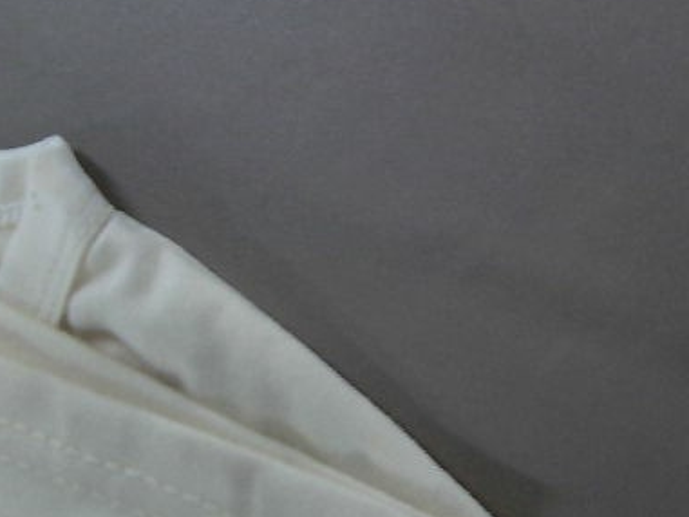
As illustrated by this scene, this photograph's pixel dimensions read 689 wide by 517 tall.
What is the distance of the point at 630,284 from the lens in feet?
0.484

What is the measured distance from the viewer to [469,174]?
0.155m

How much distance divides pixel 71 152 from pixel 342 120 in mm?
57

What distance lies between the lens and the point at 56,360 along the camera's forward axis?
172 mm

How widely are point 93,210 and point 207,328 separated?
3.4 cm

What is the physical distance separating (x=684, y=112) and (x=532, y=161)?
29 millimetres

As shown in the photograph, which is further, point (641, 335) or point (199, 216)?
point (199, 216)

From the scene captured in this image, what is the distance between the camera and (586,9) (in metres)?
0.149

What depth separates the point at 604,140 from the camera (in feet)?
0.487

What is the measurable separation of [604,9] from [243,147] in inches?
2.94

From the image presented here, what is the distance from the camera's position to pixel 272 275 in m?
0.166

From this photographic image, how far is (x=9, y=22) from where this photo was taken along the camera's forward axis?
18.3 cm

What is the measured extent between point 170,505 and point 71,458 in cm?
2.2

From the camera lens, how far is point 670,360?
14.6cm

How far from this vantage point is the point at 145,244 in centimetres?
17.0

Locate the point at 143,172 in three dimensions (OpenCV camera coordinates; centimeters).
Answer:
(-4.0, -1.8, 17.4)

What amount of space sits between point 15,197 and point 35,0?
0.042m

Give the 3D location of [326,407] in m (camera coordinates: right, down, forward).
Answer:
(-0.003, 0.028, 0.159)

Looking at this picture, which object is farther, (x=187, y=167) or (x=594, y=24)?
(x=187, y=167)

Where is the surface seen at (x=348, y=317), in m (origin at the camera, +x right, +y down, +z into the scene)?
(0.001, 0.011, 0.162)

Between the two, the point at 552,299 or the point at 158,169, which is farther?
the point at 158,169
